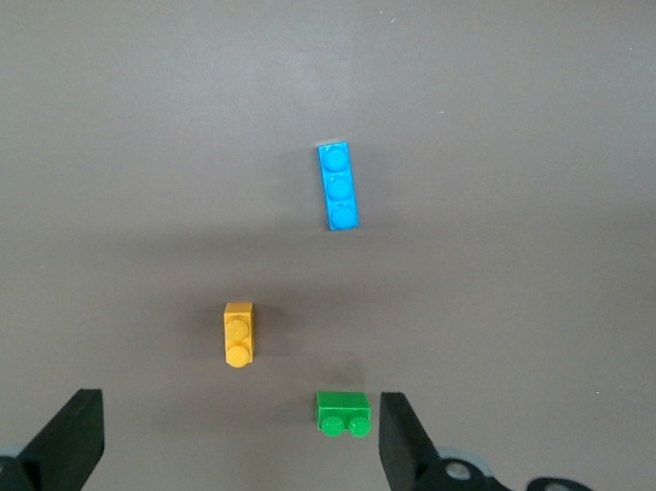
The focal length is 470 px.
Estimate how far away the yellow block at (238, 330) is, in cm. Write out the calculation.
Real size ≈ 7.3 cm
Edges: (238, 303), (238, 367)
Apparent size = 367 - 303 = 64 px
Depth = focal length * real size / apparent size = 470 * 7.3 / 64 = 53.6 cm
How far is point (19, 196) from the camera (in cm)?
55.3
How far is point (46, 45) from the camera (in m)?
0.524
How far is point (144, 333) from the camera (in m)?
0.583
